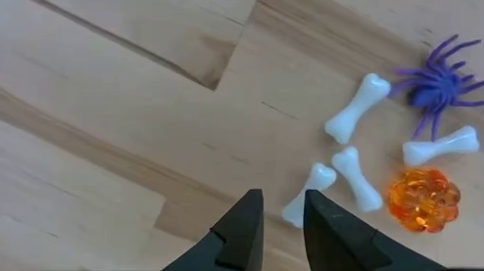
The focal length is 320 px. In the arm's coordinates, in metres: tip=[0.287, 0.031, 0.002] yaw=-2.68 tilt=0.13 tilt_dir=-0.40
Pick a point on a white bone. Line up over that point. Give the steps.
White bone: pixel (373, 91)
Spot straight below the gripper: (288, 196)
Gap right in the image ≈ 0.027 m
Gap up in the image ≈ 0.039 m
Image right, in the arm's axes = (cos(yaw), sin(yaw)) = (cos(-2.68), sin(-2.68)) = (-0.895, -0.445)
Image up, in the arm's axes = (-sin(yaw), cos(yaw)) = (0.445, -0.895)
Move = gap right × image right + gap up × image up = 0.027 × (-0.895, -0.445) + 0.039 × (0.445, -0.895) = (-0.007, -0.047) m
New position = tip + move = (0.287, 0.031) + (-0.007, -0.047) = (0.280, -0.016) m
Distance to move = √((-0.007)² + (-0.047)²) = 0.048 m
Lined up to begin with (within 0.02 m)? 0.048 ≥ 0.02, so no
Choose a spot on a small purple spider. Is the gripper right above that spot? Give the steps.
Small purple spider: pixel (439, 86)
Spot straight below the gripper: (288, 196)
Gap right in the image ≈ 0.048 m
Gap up in the image ≈ 0.041 m
Image right, in the arm's axes = (cos(yaw), sin(yaw)) = (cos(-2.68), sin(-2.68)) = (-0.895, -0.445)
Image up, in the arm's axes = (-sin(yaw), cos(yaw)) = (0.445, -0.895)
Move = gap right × image right + gap up × image up = 0.048 × (-0.895, -0.445) + 0.041 × (0.445, -0.895) = (-0.025, -0.058) m
New position = tip + move = (0.287, 0.031) + (-0.025, -0.058) = (0.262, -0.027) m
Distance to move = √((-0.025)² + (-0.058)²) = 0.063 m
Lined up (within 0.02 m)? 0.063 ≥ 0.02, so no
